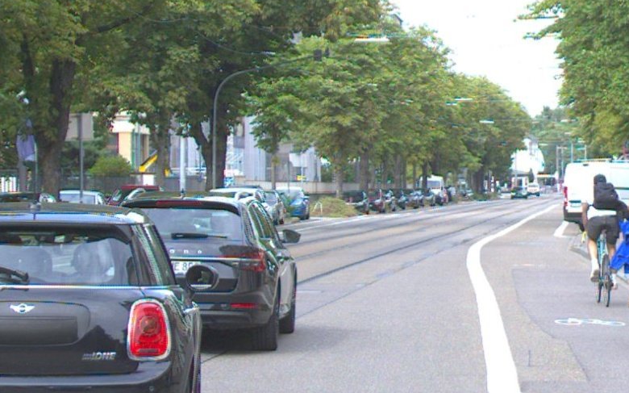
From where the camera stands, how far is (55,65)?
7152cm

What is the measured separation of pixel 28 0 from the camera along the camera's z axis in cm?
6033

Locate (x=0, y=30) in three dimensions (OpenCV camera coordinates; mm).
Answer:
(-7603, -4005, 67309)

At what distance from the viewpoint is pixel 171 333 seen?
1378 cm

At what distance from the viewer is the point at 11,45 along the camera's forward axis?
62437 millimetres

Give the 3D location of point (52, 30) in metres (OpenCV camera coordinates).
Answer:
(-6.03, -3.80, 63.79)

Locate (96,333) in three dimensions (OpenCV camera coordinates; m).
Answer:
(-1.05, 0.66, 13.32)

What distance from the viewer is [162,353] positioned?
1369cm

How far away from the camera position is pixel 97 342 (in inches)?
523

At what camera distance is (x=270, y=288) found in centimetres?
2424

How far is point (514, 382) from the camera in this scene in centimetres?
2234

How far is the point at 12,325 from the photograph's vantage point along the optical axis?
13.7 meters
